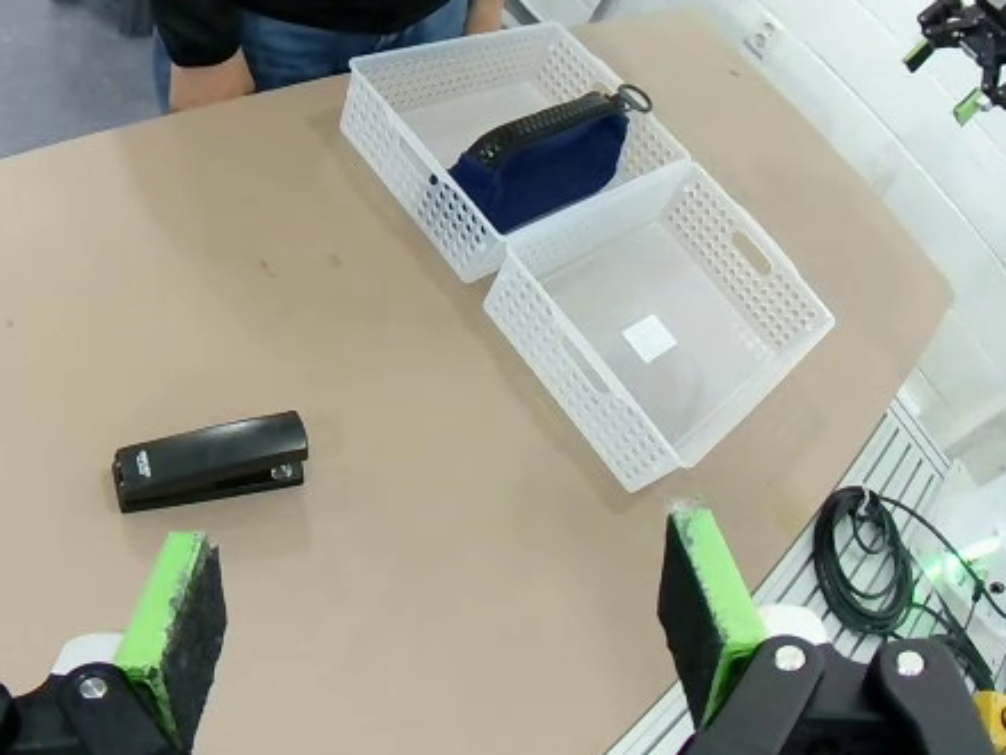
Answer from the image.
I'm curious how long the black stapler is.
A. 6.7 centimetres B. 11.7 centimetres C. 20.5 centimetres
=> B.
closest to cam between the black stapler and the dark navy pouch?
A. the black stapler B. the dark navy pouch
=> A.
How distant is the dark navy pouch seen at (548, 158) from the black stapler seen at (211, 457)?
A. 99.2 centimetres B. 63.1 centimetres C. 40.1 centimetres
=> C.
